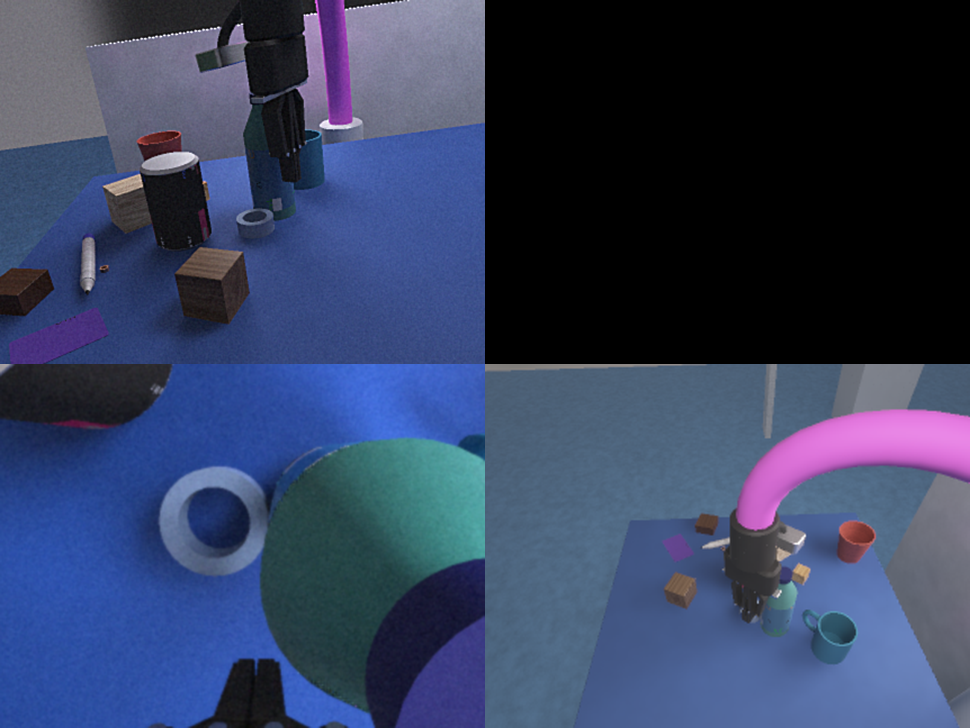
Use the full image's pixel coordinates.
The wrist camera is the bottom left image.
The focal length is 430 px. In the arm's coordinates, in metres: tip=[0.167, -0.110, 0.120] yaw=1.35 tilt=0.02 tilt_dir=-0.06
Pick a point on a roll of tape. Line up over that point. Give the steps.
Roll of tape: at (188, 541)
Going straight down, the gripper lands at: (265, 612)
Error right in the image ≈ -0.034 m
Error up in the image ≈ 0.041 m
Image right, in the arm's axes = (cos(yaw), sin(yaw)) = (cos(1.35), sin(1.35)) = (0.219, 0.976)
Image up, in the arm's axes = (-sin(yaw), cos(yaw)) = (-0.976, 0.219)
Move = error right * image right + error up * image up = -0.034 * (0.219, 0.976) + 0.041 * (-0.976, 0.219) = (-0.047, -0.024) m
Goal = tip + move = (0.167, -0.110) + (-0.047, -0.024) = (0.120, -0.134) m
Distance to move = sqrt((-0.047)^2 + (-0.024)^2) = 0.053 m
Lined up before the move (within 0.02 m)? 0.053 >= 0.02, so no
